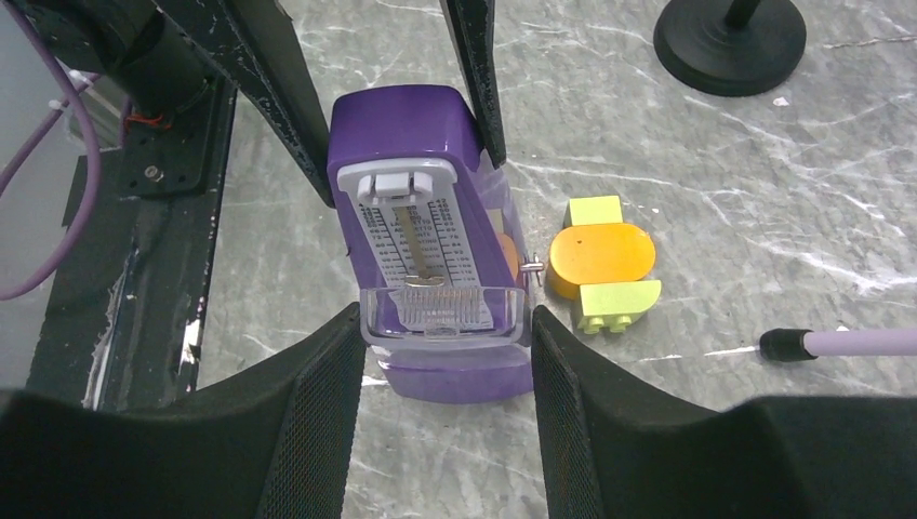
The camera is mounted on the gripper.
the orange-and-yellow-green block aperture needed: 7 cm
